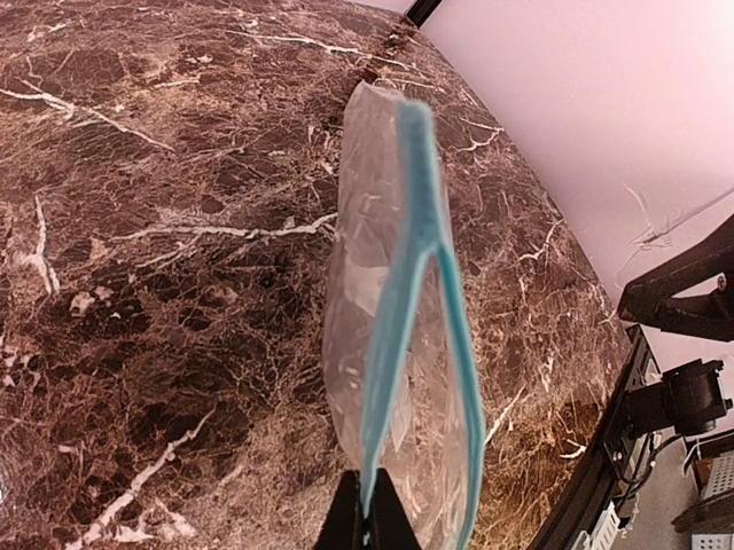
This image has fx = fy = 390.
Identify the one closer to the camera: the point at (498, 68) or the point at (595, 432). The point at (595, 432).
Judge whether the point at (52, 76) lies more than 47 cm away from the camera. No.
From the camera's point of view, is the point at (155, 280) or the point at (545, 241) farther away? The point at (545, 241).
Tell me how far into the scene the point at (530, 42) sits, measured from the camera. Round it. About 55 cm.
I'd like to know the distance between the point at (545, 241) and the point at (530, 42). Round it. About 37 cm.
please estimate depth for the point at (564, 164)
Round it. About 59 cm.
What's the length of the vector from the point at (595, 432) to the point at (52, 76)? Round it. About 65 cm.
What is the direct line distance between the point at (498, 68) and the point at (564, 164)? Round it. About 21 cm.
